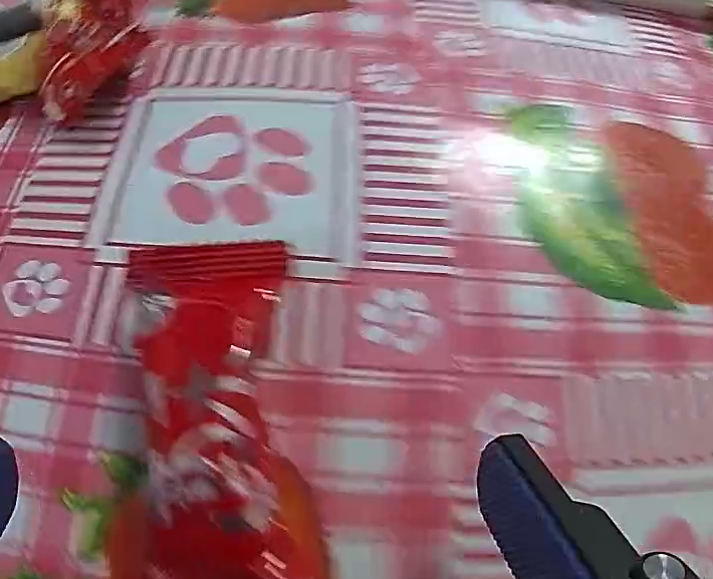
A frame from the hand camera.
camera to point x=289, y=126 longer than camera to the red snack pack at x=215, y=466? Answer yes or no.
yes
Which of these two is further from the camera: point x=243, y=305, point x=688, y=167?
point x=688, y=167
Please determine how far apart the red snack pack at x=215, y=466 and point x=243, y=305 are. Roughly is fine.
approximately 38 mm
